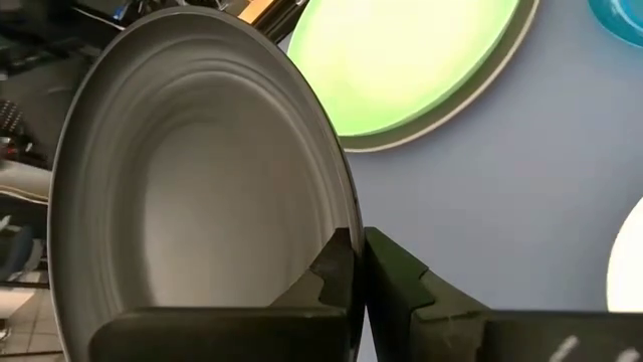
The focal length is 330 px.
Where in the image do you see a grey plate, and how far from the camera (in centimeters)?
(226,201), 14.6 centimeters
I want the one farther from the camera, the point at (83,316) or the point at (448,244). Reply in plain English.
That would be the point at (448,244).
